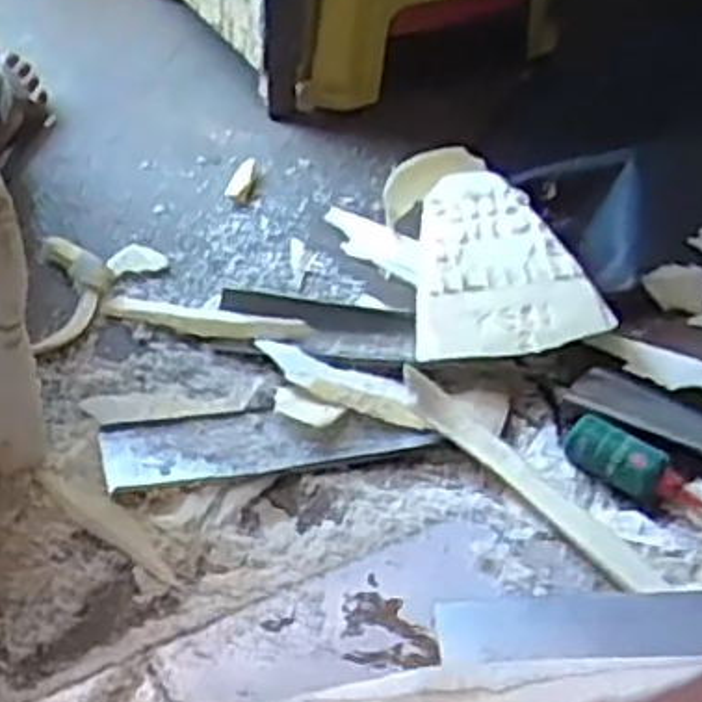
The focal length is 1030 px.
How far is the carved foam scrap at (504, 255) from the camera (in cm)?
98.7
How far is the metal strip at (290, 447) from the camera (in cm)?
87.7
